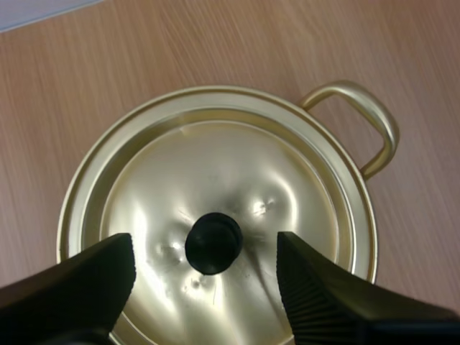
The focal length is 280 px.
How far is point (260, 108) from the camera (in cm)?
15.7
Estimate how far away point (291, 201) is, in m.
0.153
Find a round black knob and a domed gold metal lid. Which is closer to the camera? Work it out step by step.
Round black knob: at (213, 243), depth ≈ 12.7 cm
Domed gold metal lid: at (215, 164), depth ≈ 15.7 cm
Compare the depths: 12.7 < 15.7
Answer: round black knob
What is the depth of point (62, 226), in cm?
15.6
